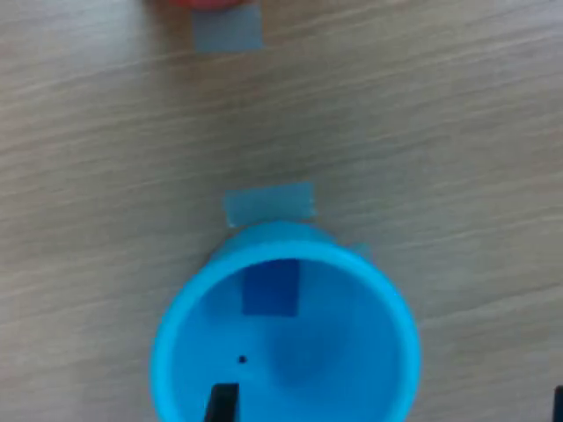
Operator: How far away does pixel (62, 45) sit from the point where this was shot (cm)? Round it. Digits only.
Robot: 24
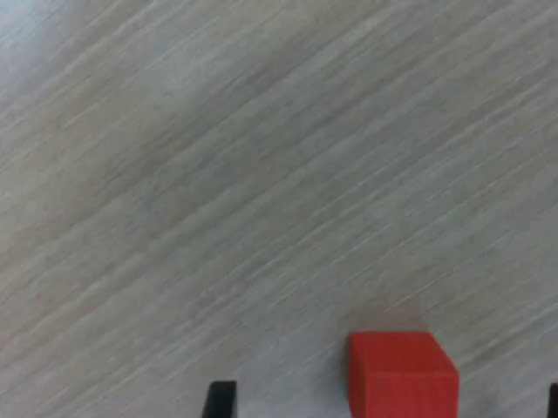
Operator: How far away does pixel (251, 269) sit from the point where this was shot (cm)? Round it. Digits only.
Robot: 16
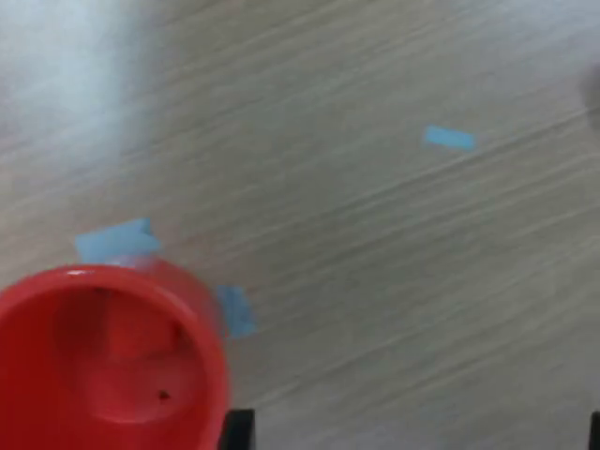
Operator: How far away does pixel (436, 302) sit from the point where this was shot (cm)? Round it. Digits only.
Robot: 28
